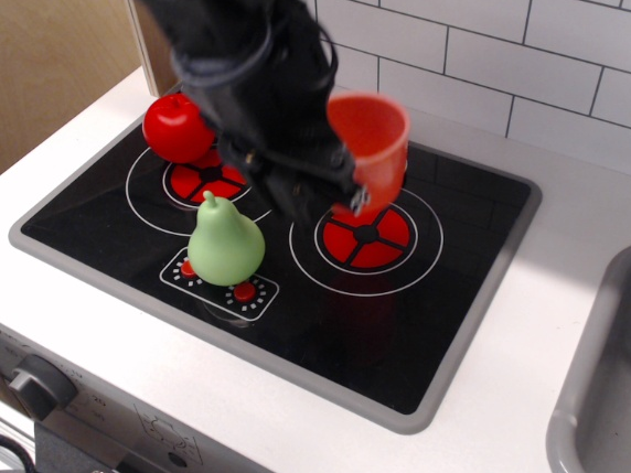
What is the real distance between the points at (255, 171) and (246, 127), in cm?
5.1
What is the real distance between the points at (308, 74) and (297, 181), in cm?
4.5
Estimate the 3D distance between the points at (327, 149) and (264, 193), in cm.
7.1
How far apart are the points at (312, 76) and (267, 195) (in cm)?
7.8
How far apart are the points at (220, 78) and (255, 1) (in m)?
0.030
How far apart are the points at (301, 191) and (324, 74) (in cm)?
5.1
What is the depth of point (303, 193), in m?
0.295
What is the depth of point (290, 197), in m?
0.293
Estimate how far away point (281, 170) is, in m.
0.289
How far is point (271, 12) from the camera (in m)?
0.240
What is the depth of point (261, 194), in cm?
33.1
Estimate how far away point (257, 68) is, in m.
0.244
